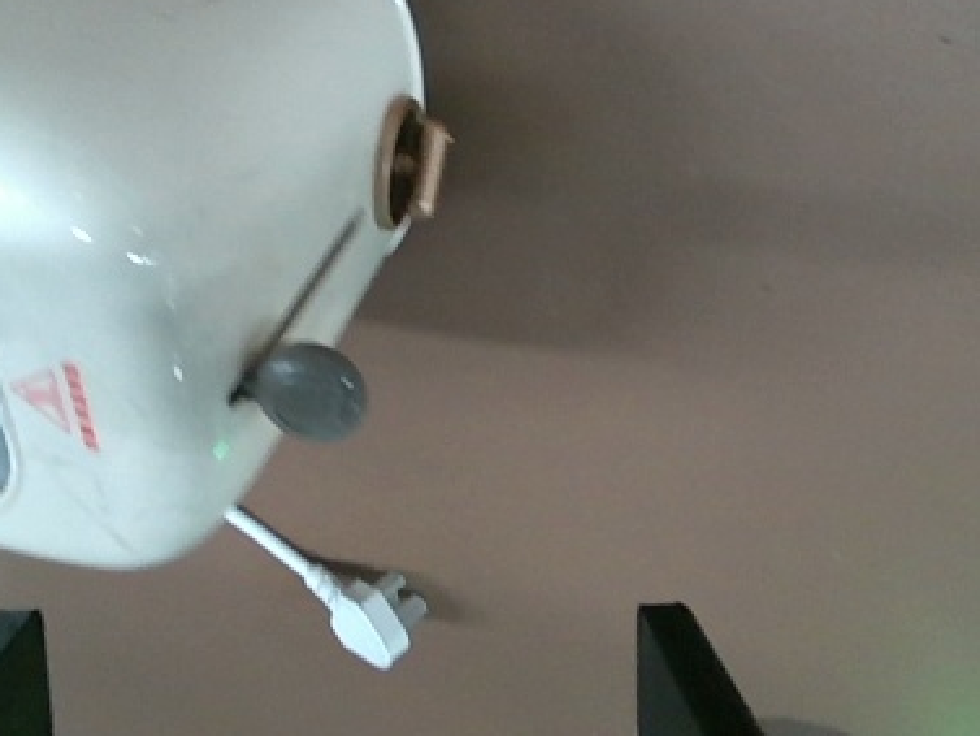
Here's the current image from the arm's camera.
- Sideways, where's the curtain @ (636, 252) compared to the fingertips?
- Not visible
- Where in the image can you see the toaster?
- (11, 128)
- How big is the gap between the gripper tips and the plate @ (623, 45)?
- No plate visible
